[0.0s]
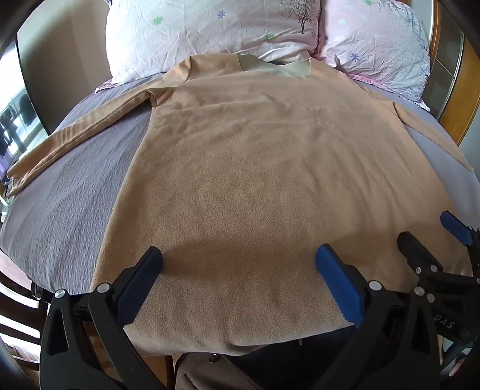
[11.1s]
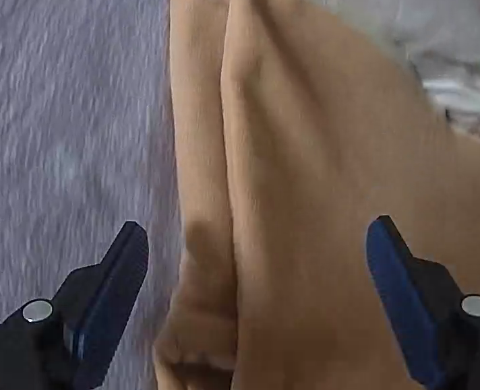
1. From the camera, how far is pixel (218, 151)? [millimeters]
169
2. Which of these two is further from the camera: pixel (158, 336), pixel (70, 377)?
pixel (158, 336)
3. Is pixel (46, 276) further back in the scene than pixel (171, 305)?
No.
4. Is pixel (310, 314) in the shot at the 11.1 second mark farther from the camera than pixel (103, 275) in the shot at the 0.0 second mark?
Yes.
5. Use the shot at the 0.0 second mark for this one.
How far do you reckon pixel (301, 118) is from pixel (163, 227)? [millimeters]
194
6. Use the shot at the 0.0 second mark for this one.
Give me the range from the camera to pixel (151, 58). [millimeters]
298
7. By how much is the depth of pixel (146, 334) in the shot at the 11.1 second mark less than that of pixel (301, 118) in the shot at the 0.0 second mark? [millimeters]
67
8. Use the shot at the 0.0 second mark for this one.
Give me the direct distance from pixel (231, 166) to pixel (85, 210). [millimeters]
150
